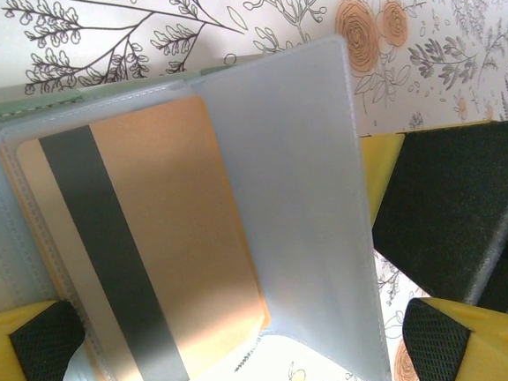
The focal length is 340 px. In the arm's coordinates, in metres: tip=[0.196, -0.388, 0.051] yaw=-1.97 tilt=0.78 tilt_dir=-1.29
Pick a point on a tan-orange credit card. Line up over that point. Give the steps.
Tan-orange credit card: at (145, 242)
Spot straight below the gripper: (193, 295)
Offset right in the image ≈ -0.016 m
Offset up in the image ≈ 0.018 m
Image right, in the arm's axes = (cos(yaw), sin(yaw)) = (cos(-1.97), sin(-1.97)) = (-0.389, -0.921)
Image up, in the arm's axes = (-sin(yaw), cos(yaw)) = (0.921, -0.389)
Move = offset right × image right + offset up × image up = -0.016 × (-0.389, -0.921) + 0.018 × (0.921, -0.389) = (0.023, 0.008) m
Target = tip + move = (0.196, -0.388) + (0.023, 0.008) = (0.219, -0.380) m
Distance to move = √(0.023² + 0.008²) = 0.024 m
Lined up already (within 0.02 m)? 0.024 ≥ 0.02, so no
